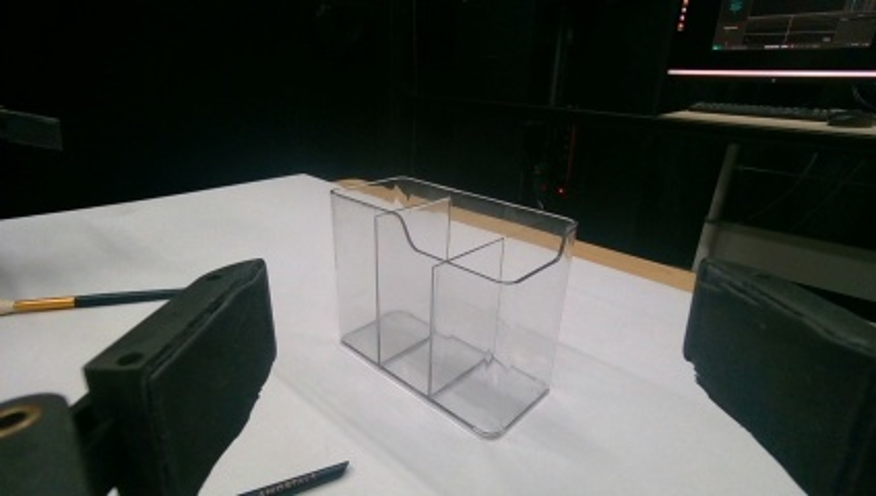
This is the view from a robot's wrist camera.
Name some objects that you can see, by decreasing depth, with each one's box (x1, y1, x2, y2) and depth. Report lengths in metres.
computer monitor: [667, 0, 876, 81], 1.211 m
black computer keyboard: [688, 101, 835, 122], 1.172 m
paintbrush: [0, 289, 182, 316], 0.316 m
clear plastic organizer: [331, 178, 576, 438], 0.206 m

